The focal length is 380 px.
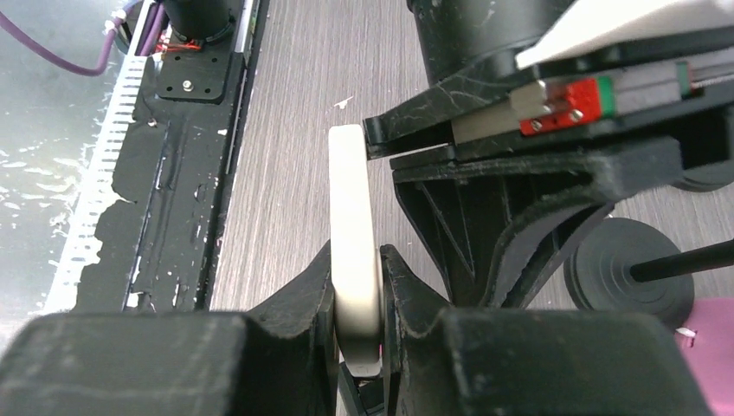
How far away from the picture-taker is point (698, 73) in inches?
3.13

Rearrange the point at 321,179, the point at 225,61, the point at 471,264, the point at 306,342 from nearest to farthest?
the point at 306,342 → the point at 471,264 → the point at 321,179 → the point at 225,61

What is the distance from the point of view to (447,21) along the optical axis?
4.22 inches

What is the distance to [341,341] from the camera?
3.86 inches

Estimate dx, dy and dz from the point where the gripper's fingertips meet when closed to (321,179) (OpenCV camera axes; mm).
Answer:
(-44, -46, 224)

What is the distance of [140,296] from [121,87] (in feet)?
0.751

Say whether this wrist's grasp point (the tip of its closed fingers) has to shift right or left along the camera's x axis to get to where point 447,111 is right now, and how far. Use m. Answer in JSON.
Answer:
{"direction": "right", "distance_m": 0.025}

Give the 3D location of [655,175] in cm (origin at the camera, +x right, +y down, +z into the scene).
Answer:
(5.8, -0.7, 7.4)

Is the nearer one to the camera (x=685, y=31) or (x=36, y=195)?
(x=685, y=31)

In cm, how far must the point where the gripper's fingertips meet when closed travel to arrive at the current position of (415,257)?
20.7

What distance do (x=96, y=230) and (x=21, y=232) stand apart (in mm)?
67

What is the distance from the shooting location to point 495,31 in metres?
0.099

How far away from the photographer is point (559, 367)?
0.031 m

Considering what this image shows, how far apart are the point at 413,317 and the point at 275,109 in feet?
1.191

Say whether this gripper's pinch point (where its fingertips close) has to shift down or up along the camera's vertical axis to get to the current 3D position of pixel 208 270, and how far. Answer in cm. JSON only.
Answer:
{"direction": "down", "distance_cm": 4.0}

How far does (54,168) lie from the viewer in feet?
1.191

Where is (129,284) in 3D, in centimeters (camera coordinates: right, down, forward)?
(-21.3, 6.7, 33.0)

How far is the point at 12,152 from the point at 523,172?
0.480m

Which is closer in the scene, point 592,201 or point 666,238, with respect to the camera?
point 592,201

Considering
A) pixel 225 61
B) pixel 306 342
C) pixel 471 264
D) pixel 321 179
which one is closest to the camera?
pixel 306 342

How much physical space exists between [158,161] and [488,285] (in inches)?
13.79

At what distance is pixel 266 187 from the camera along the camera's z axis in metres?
0.368

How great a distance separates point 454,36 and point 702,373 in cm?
34.9

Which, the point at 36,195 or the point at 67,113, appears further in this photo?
the point at 67,113

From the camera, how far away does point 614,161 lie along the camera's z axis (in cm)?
7.1

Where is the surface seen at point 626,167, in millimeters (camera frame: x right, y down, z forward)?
(50, -8, 71)

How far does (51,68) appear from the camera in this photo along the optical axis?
0.403 m
